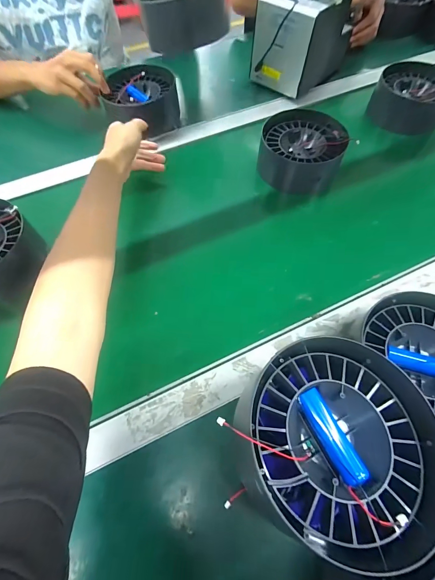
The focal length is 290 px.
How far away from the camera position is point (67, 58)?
1.628 feet

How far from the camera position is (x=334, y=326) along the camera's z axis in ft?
1.277

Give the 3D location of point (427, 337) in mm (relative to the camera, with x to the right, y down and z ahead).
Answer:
(231, 52, 334)

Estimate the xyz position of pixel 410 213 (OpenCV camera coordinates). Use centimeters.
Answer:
(32.3, -13.0, 50.0)

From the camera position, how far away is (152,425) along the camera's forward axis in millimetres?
333

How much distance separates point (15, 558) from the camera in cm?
13.5

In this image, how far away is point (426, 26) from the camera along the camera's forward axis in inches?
27.12

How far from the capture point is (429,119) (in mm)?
583

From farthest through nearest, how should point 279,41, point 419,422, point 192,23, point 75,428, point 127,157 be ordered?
point 279,41 > point 192,23 > point 127,157 > point 419,422 > point 75,428

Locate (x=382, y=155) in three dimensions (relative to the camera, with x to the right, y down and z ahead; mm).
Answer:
(358, -296, 641)

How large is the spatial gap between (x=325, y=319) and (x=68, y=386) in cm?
31.1

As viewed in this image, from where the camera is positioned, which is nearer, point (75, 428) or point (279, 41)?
point (75, 428)

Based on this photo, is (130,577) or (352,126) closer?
(130,577)

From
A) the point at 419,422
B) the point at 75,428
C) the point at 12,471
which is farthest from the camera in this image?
the point at 419,422

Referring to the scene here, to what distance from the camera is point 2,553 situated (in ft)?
0.439

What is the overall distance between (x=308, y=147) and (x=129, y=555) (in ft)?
1.975

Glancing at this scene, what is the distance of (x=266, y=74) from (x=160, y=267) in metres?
0.474

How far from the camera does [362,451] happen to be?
234 millimetres

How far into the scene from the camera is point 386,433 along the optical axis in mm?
229

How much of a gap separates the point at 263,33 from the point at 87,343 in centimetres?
65.4

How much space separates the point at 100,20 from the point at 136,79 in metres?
0.266

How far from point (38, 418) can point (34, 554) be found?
67mm

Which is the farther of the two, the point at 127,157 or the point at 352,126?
the point at 352,126
